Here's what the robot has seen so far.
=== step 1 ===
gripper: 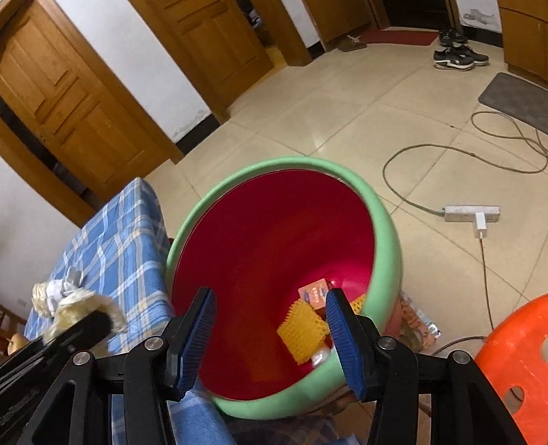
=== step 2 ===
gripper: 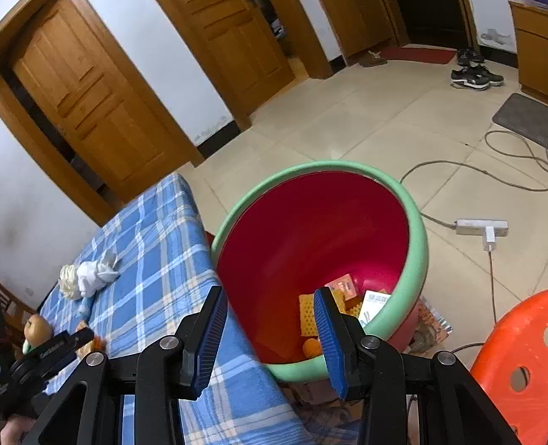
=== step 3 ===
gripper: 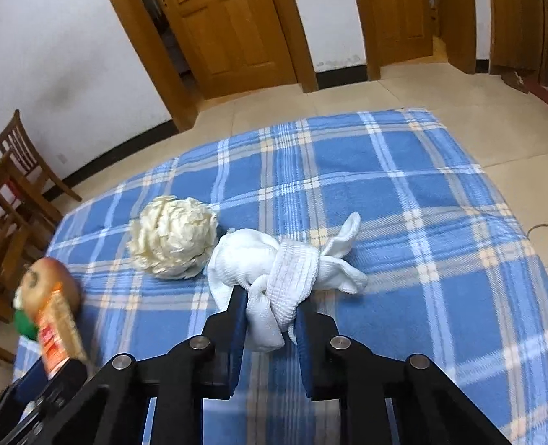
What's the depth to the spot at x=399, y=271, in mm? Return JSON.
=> {"result_mm": 142}
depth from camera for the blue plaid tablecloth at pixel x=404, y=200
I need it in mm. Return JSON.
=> {"result_mm": 167}
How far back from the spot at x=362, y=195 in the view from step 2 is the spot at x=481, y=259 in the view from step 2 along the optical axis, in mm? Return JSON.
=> {"result_mm": 286}
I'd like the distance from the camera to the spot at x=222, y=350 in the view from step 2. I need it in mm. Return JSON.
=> {"result_mm": 186}
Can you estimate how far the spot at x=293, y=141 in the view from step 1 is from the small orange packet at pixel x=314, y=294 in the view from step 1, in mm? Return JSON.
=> {"result_mm": 1028}
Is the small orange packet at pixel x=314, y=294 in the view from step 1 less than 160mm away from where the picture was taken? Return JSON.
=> {"result": false}
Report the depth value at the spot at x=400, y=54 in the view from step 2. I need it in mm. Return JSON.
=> {"result_mm": 1770}
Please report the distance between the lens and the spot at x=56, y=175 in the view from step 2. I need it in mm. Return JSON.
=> {"result_mm": 1348}
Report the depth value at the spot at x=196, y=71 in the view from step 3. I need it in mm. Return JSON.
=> {"result_mm": 1716}
